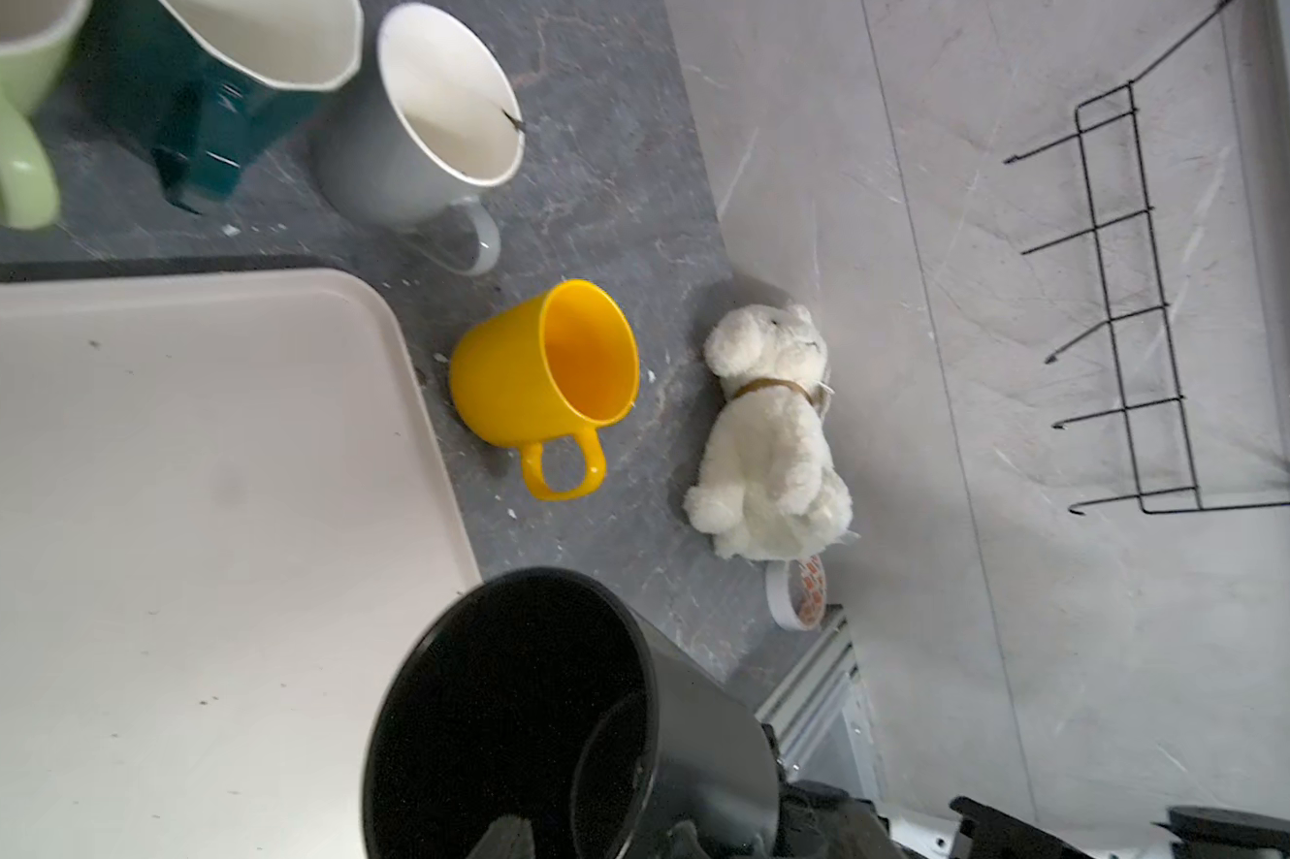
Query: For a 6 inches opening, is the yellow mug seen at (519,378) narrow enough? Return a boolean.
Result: true
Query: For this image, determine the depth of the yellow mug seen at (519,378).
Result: roughly 36.7 centimeters
